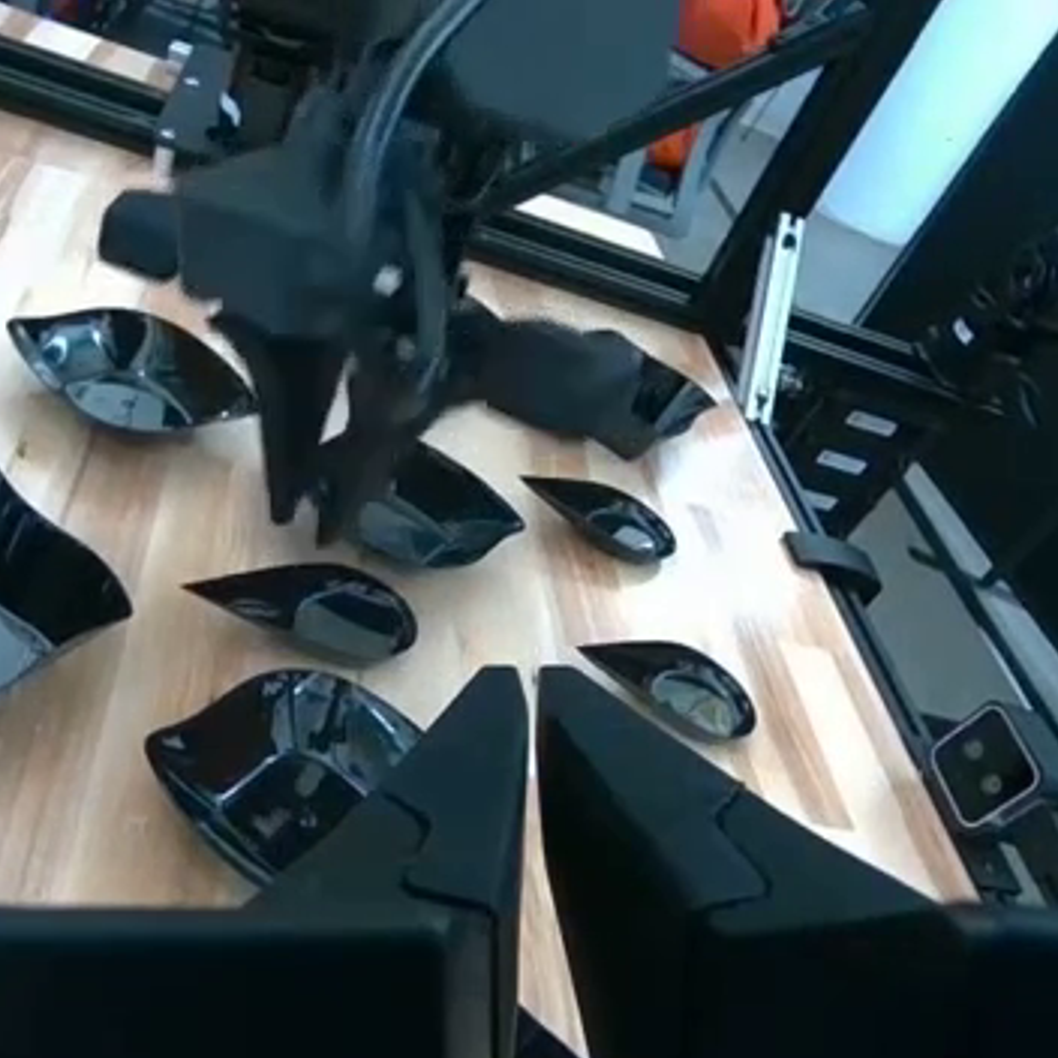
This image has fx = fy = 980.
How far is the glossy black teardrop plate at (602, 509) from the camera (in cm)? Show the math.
Actual size ≈ 8.5 cm
Opposite edges: (528, 479), (676, 553)
Apparent size = √((676 - 528)² + (553 - 479)²) = 165 px
Depth = focal length × actual size / apparent size = 980 × 8.5 / 165 = 50.5 cm
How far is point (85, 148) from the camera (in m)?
0.62
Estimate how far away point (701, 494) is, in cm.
58.1
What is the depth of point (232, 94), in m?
0.65
